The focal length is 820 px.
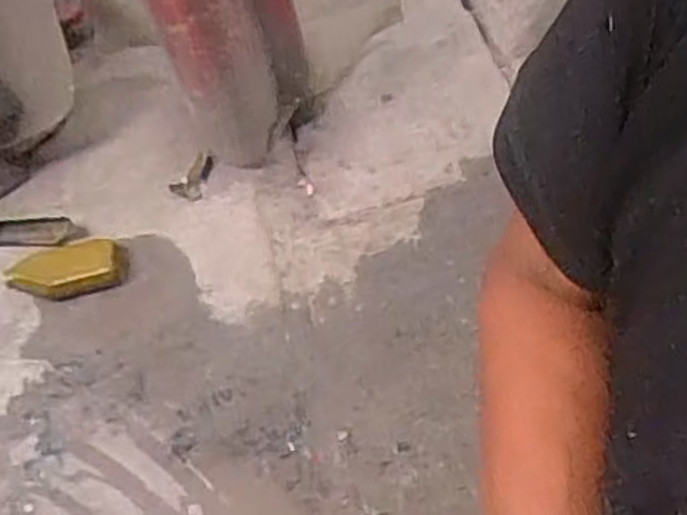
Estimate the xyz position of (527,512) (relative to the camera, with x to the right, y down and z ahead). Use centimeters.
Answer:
(7.9, 11.0, 34.8)

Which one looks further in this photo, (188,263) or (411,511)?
(188,263)

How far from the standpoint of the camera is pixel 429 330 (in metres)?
1.561

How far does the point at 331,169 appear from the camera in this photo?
5.978 feet

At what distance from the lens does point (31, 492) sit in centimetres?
147.3

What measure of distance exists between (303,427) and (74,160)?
2.706ft

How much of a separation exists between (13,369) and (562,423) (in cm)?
144.9

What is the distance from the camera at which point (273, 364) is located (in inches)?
60.81

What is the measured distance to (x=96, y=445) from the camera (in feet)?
4.917

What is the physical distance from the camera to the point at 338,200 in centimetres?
177.0

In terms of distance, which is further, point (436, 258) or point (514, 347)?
point (436, 258)

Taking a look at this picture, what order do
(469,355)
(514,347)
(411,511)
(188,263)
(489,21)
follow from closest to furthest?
(514,347)
(411,511)
(469,355)
(188,263)
(489,21)

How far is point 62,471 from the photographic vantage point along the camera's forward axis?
1483 mm

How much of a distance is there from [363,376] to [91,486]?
0.514 meters

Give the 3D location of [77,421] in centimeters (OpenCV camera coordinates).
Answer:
(-48.3, 29.9, 151.4)

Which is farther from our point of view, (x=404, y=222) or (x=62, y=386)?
(x=404, y=222)

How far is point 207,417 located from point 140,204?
53.4 centimetres

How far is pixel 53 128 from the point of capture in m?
1.825

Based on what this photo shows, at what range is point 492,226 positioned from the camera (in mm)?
1678

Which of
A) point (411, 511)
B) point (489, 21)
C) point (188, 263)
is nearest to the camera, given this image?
point (411, 511)

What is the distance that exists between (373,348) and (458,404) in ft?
0.642

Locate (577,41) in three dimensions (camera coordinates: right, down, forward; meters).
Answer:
(0.098, -0.090, 0.341)

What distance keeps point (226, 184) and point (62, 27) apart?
49.4cm
